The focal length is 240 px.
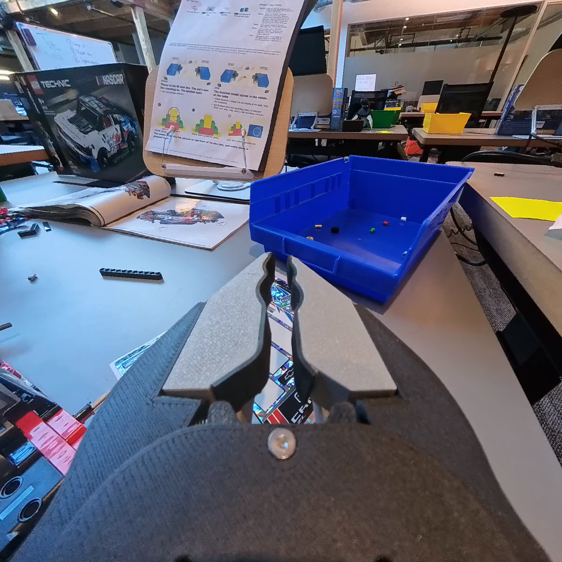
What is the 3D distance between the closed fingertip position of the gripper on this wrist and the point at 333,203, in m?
0.36

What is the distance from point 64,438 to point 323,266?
0.24m

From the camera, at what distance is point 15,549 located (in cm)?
9.1

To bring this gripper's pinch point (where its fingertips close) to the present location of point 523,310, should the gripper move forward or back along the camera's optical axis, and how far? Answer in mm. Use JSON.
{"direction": "forward", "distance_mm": 100}

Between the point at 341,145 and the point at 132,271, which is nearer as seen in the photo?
the point at 132,271

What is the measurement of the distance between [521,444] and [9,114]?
3896mm

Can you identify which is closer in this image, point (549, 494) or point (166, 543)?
point (166, 543)

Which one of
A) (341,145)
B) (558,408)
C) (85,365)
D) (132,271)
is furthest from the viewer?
(341,145)

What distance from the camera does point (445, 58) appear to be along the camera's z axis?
431.4cm

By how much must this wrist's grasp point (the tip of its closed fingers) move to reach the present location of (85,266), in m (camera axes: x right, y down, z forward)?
(-0.279, -0.007, 0.183)

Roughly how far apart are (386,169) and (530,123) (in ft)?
4.99

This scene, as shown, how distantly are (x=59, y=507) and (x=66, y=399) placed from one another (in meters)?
0.19

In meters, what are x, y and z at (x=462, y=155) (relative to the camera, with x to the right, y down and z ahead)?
(1.049, -0.727, 1.363)

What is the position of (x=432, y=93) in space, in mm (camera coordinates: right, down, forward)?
(2585, -3211, 4032)

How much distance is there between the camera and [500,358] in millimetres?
207

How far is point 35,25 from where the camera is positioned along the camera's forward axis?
2.14m

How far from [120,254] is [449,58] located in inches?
257.14

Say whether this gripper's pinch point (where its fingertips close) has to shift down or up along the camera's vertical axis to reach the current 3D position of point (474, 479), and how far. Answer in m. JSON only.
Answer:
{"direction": "down", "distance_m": 0.055}

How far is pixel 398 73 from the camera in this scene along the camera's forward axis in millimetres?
4551

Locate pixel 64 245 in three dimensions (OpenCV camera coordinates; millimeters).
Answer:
(-357, -59, 388)

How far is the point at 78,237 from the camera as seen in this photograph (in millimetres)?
412

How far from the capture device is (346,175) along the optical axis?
1.559 feet

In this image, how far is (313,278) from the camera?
11.2 centimetres

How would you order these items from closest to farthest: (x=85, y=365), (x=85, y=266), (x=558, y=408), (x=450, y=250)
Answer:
1. (x=85, y=365)
2. (x=85, y=266)
3. (x=450, y=250)
4. (x=558, y=408)

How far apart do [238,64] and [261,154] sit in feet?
0.63

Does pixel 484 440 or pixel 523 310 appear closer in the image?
pixel 484 440

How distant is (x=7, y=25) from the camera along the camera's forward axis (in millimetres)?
4373
